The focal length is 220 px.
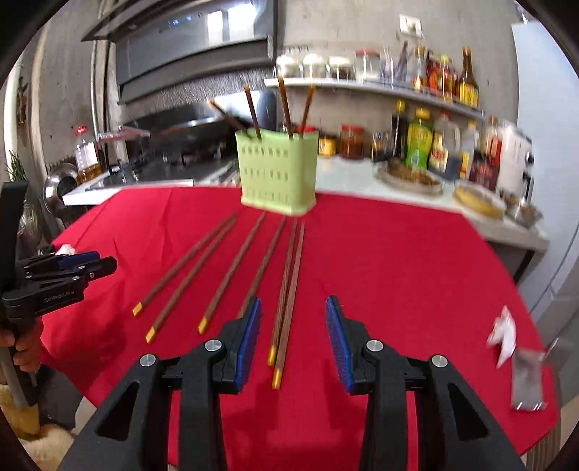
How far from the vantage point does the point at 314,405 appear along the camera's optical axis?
14.2cm

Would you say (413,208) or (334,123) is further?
(334,123)

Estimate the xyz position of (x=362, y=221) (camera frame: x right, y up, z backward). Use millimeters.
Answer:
(122, 45, -372)

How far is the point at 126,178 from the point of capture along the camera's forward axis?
662mm

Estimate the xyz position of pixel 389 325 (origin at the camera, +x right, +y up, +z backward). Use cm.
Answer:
(10.0, -7.9, -20.3)

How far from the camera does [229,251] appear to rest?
0.30 metres

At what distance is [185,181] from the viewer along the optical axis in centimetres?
54.9

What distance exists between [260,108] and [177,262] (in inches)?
29.67

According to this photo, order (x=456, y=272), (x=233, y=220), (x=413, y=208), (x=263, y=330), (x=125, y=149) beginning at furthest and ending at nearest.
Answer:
(x=125, y=149)
(x=413, y=208)
(x=233, y=220)
(x=456, y=272)
(x=263, y=330)

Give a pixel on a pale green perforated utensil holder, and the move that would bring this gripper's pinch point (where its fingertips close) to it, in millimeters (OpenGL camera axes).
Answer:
(277, 174), offset (-26, 160, -233)

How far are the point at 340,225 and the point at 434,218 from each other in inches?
8.51

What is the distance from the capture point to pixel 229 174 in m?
0.60

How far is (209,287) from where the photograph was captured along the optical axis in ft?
0.81

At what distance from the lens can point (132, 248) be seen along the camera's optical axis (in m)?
0.31

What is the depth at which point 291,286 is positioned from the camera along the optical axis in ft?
0.81

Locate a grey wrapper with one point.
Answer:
(527,380)

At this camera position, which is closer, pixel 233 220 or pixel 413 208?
pixel 233 220

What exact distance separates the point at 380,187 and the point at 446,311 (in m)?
0.40

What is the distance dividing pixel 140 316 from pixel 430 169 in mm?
938
